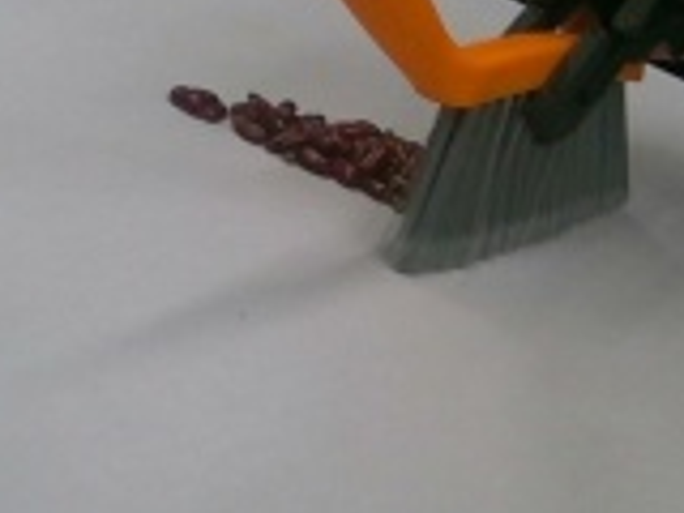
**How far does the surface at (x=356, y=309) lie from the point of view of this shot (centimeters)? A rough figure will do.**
31 cm

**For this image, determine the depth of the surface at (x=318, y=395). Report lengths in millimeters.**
265 mm

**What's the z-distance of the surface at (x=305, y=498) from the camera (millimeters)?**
231 mm

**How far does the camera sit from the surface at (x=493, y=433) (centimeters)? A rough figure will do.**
28 cm

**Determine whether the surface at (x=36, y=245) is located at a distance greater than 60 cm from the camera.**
no

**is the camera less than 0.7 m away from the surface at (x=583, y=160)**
yes

